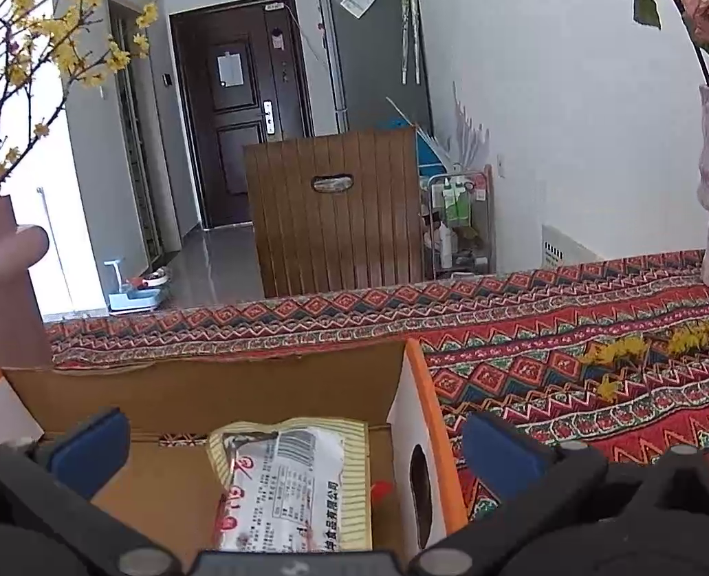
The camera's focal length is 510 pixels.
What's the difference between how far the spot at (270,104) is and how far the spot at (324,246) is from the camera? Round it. 329 centimeters
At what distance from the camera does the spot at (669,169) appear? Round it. 80 centimeters
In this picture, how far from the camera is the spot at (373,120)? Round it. 288 centimeters
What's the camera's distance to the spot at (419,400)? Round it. 27 centimeters
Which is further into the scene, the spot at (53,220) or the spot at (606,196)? the spot at (53,220)
